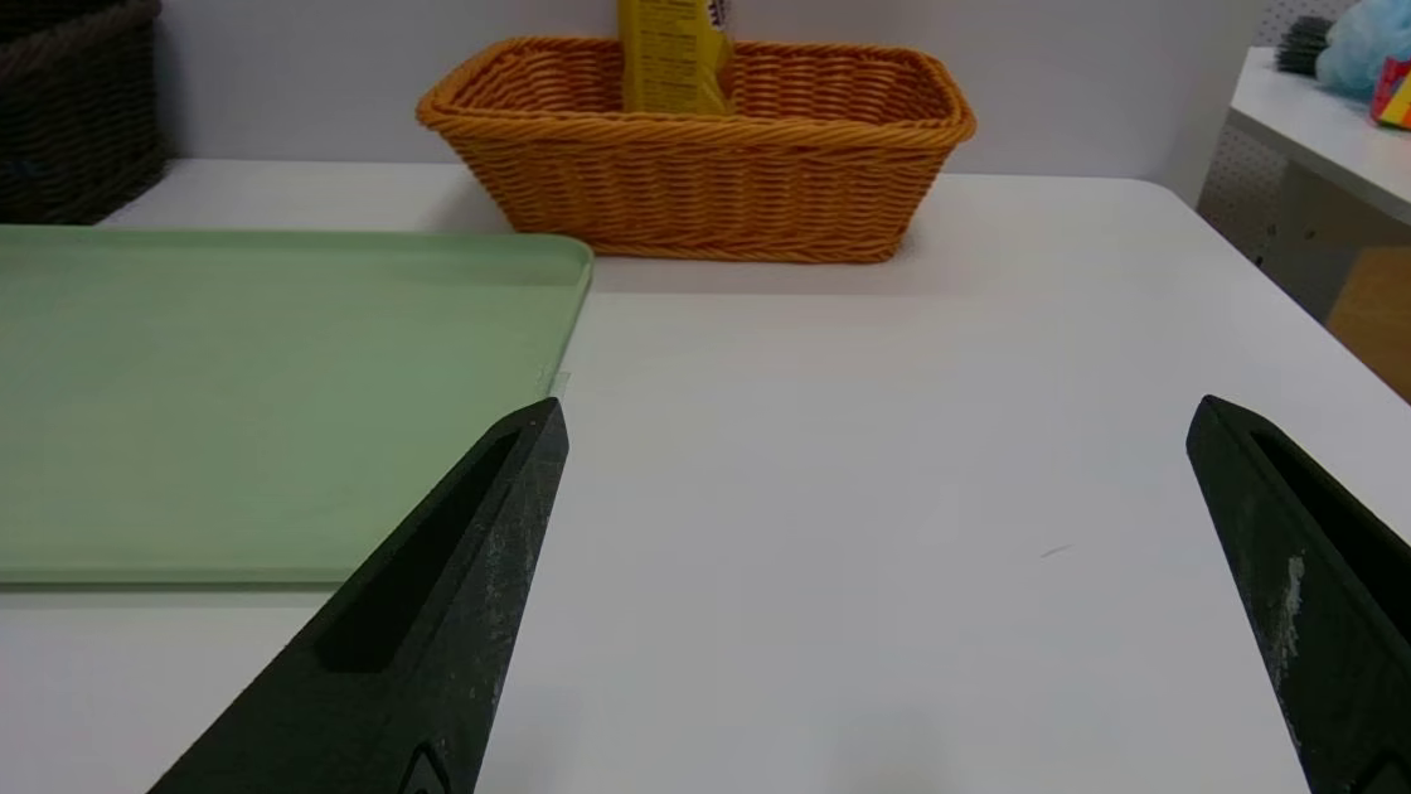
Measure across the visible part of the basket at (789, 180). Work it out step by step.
Actual span ≈ 25.3 cm
Edges: (452, 144), (948, 155)
Apparent span = √((948 - 452)² + (155 - 144)²) = 496 px
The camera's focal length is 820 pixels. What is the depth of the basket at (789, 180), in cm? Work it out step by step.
Depth = focal length × actual span / apparent span = 820 × 25.3 / 496 = 41.8 cm
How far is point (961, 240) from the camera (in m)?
0.523
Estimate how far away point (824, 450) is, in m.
0.341
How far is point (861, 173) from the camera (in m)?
0.428
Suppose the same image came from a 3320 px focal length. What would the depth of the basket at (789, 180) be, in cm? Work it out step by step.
Depth = focal length × actual span / apparent span = 3320 × 25.3 / 496 = 169.3 cm
